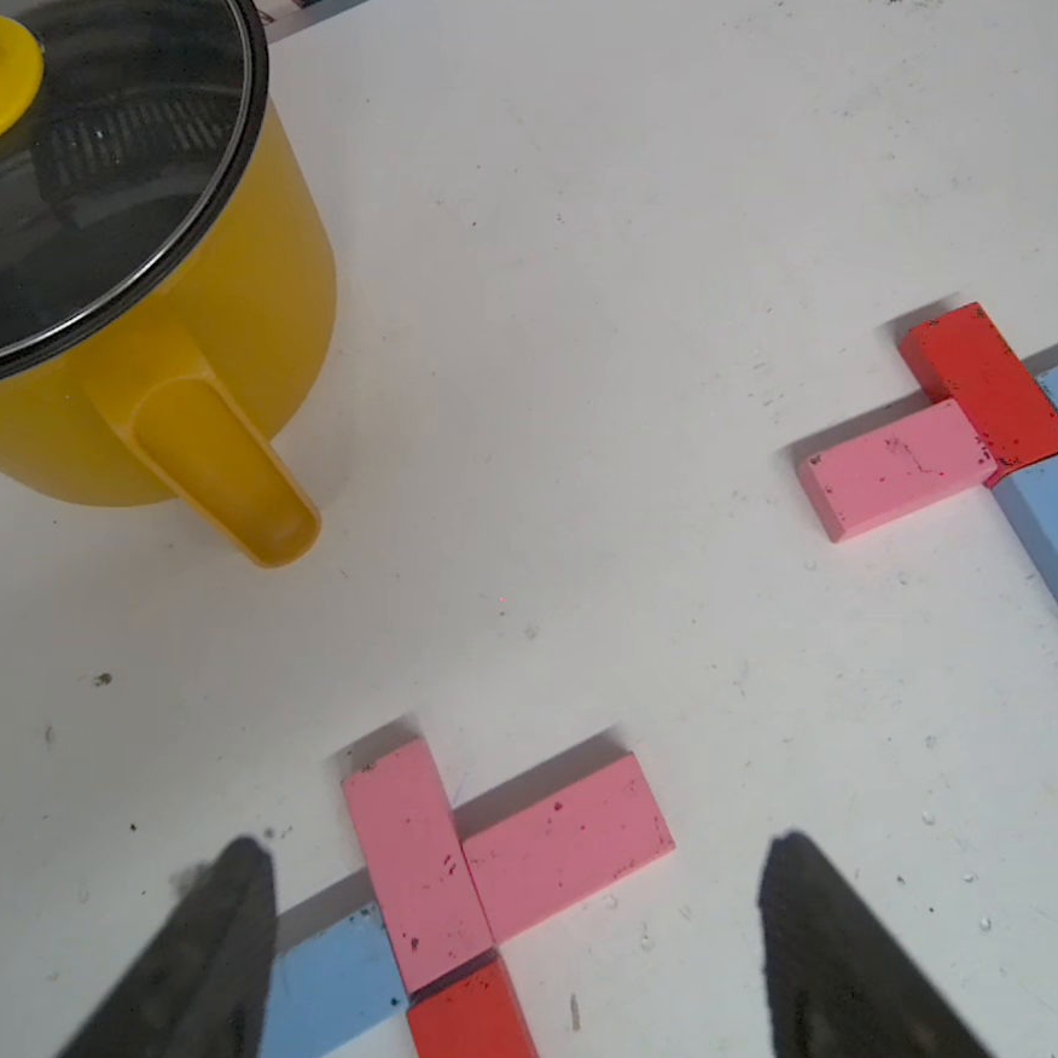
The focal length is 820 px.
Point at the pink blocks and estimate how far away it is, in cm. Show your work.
Location: (422, 868)
Endpoints: (367, 870), (459, 839)
Size in the image = √((459 - 367)² + (870 - 839)²) = 97 px
True size ≈ 2.9 cm
Depth = focal length × true size / size in the image = 820 × 2.9 / 97 = 24.5 cm
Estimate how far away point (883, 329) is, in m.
0.33
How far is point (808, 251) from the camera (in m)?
0.34
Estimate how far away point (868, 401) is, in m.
0.32
